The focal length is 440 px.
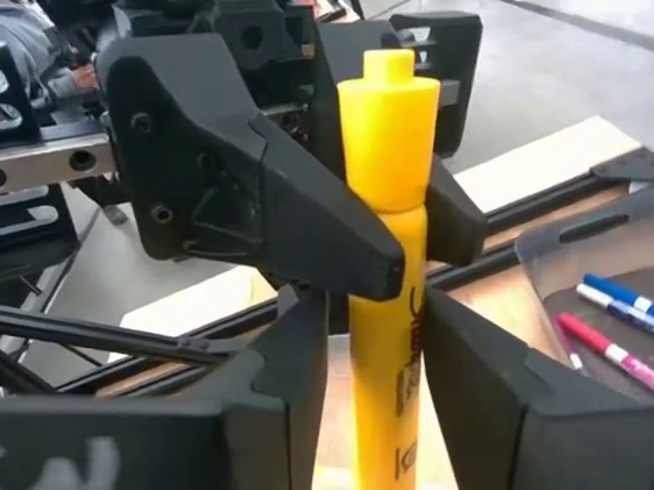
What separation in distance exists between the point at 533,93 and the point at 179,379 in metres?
2.476

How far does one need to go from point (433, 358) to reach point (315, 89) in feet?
0.306

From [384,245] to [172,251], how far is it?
0.227 feet

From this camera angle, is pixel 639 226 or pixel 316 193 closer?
pixel 316 193

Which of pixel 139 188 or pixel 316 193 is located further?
pixel 139 188

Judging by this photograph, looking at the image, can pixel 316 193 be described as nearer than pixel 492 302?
Yes

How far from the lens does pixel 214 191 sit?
118mm

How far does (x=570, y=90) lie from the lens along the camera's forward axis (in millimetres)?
2253

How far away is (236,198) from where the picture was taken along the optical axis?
4.39 inches

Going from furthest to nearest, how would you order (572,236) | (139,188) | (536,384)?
(572,236)
(139,188)
(536,384)

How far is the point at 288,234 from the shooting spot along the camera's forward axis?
0.096m

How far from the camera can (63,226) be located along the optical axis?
13.3cm

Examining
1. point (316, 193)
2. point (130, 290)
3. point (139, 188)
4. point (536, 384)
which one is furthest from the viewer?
point (130, 290)

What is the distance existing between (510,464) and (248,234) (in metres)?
0.073

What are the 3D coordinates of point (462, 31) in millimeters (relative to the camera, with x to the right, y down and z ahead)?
(52, -82, 168)

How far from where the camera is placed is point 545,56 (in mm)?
2637

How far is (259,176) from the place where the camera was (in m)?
0.094

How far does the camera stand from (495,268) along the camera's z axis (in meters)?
0.462

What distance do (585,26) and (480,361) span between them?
340.3cm

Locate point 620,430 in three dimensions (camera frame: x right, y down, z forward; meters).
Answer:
(0.029, 0.018, 0.042)

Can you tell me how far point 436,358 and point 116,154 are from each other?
9.6 centimetres

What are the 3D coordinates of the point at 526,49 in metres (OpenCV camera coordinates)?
(1.289, -1.261, 2.798)

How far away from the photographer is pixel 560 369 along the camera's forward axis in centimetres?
6.6
